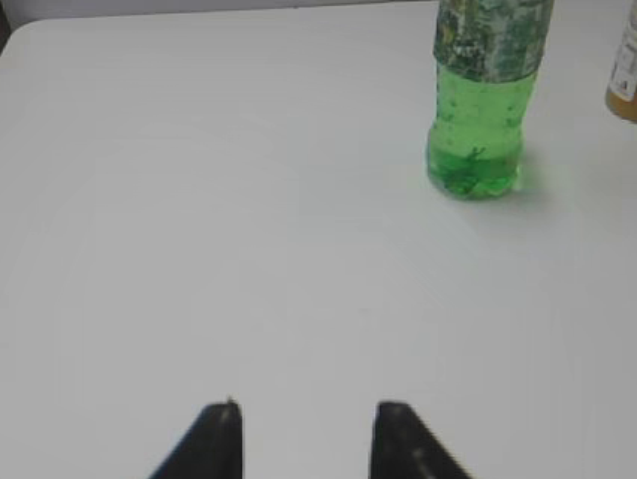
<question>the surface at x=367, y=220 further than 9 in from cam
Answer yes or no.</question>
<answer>yes</answer>
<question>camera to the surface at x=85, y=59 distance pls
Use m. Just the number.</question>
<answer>0.597</answer>
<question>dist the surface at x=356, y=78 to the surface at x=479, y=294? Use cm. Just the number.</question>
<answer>22.9</answer>
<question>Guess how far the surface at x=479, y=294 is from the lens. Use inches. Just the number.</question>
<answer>16.8</answer>
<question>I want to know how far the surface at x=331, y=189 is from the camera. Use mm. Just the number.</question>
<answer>489</answer>
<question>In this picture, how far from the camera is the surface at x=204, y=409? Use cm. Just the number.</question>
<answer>36.5</answer>
